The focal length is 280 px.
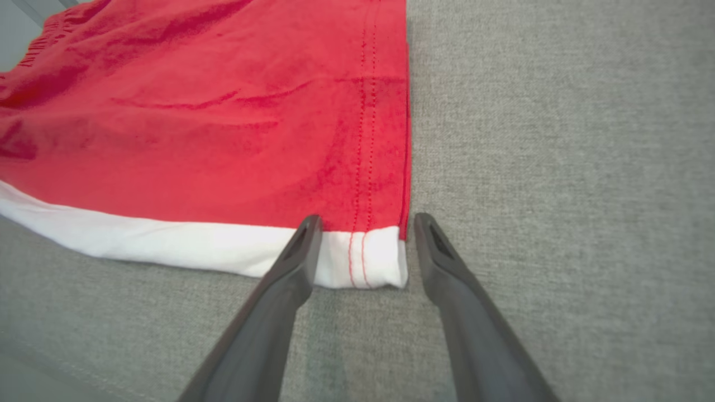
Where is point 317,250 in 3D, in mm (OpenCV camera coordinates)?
(-14, 18, 95)

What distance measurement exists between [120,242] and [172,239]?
0.033 m

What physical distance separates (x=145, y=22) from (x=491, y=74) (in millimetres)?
221

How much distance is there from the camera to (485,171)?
0.099 metres

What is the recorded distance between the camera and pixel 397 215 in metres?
0.099

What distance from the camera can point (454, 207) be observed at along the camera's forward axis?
0.097 metres

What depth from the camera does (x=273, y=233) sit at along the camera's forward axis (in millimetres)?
112

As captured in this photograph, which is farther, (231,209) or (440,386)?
(231,209)

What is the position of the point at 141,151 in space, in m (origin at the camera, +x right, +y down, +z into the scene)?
(-0.118, -0.026, 0.147)

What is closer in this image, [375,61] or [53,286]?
[375,61]

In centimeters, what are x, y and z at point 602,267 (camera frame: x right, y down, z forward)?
(7.3, 2.0, 8.0)

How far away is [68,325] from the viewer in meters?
0.131

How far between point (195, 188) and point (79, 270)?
7.8 cm

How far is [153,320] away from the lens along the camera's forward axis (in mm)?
117

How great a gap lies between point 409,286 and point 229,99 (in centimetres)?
13.1

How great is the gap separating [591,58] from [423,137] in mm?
77

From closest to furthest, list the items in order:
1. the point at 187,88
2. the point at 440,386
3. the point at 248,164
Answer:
the point at 440,386 < the point at 248,164 < the point at 187,88

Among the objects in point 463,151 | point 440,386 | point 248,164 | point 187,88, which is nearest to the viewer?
point 440,386

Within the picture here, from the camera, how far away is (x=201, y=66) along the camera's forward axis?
0.161m

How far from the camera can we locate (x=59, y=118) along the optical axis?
0.528 ft

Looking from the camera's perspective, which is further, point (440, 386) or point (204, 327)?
point (204, 327)

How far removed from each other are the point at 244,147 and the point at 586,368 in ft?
0.498

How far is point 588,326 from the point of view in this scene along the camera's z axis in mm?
77
